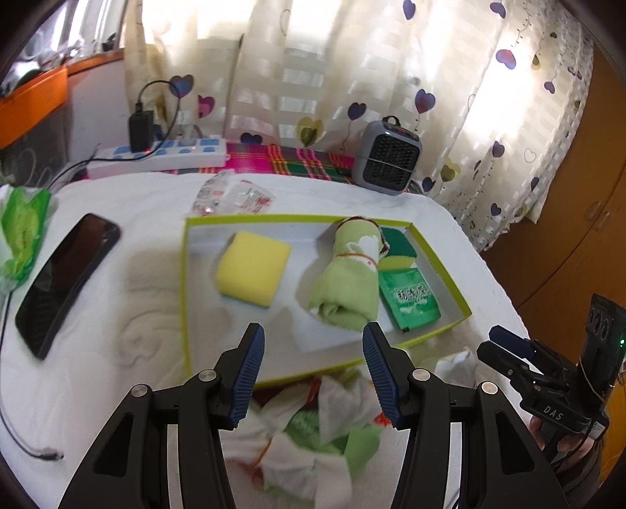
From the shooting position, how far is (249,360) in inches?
3.47

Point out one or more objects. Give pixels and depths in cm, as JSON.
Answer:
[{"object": "tray", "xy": [438, 270], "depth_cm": 27.1}, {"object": "yellow sponge", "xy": [252, 268], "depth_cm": 18.7}, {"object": "green rolled towel", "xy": [348, 278], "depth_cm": 19.2}]

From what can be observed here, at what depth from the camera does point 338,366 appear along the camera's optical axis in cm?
15.0

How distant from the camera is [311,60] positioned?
0.326 metres

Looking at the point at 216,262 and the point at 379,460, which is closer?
the point at 379,460

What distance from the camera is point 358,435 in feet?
0.391

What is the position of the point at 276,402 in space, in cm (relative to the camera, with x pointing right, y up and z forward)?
(-2.3, -8.8, 13.7)

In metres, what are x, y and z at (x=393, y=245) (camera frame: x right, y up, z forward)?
(0.093, 0.023, 0.265)

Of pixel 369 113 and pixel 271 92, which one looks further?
pixel 369 113

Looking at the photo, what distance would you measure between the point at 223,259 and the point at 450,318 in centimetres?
25.3

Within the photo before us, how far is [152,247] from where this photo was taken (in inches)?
7.99

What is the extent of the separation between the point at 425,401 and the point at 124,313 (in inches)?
8.46

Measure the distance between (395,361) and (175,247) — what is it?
0.219 meters

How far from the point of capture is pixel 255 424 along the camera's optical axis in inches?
4.54

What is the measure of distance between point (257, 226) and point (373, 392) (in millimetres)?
182

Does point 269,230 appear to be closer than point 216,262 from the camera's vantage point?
No

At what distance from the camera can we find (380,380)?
0.085 m

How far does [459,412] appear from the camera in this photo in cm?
6.0
